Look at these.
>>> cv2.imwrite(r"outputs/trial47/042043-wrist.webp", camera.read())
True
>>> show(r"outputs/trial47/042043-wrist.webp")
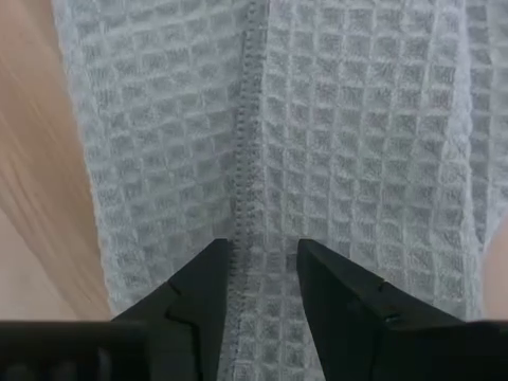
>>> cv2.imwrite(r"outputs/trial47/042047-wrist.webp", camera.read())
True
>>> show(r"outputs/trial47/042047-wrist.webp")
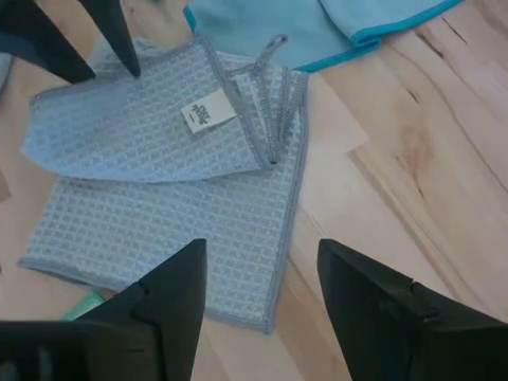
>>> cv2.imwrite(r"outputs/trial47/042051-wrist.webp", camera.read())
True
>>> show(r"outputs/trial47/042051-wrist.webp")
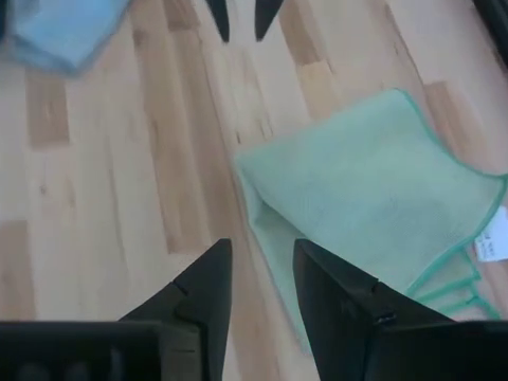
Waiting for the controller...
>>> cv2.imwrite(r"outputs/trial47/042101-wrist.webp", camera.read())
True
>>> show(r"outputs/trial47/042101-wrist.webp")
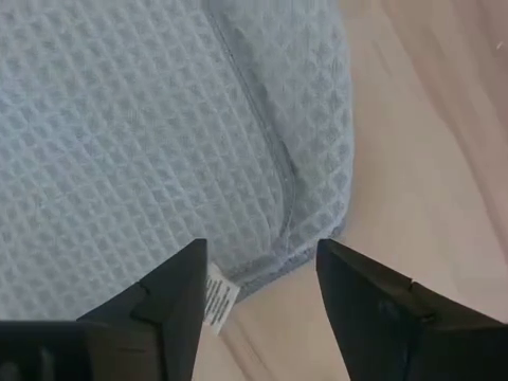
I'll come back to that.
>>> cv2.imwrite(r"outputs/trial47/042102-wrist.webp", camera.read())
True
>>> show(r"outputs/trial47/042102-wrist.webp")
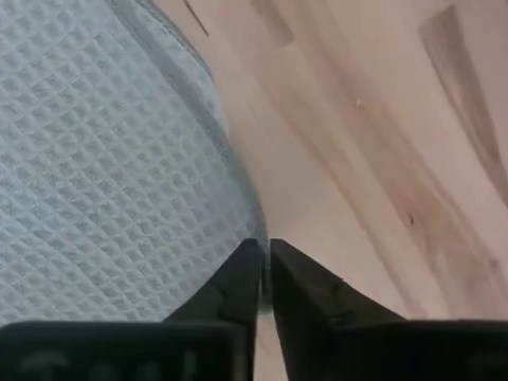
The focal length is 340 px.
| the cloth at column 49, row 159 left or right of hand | left |
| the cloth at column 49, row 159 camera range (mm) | 133 |
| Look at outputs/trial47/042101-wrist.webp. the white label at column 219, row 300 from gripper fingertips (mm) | 62 |
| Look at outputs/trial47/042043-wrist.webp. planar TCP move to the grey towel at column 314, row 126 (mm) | 16 to the right, 38 up |
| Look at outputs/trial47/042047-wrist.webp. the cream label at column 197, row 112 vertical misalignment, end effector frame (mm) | 24 up |
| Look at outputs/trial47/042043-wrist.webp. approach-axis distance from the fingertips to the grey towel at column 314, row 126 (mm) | 10 |
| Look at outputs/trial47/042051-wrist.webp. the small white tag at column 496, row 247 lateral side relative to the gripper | right |
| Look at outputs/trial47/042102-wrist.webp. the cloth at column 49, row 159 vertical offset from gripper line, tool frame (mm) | 21 up |
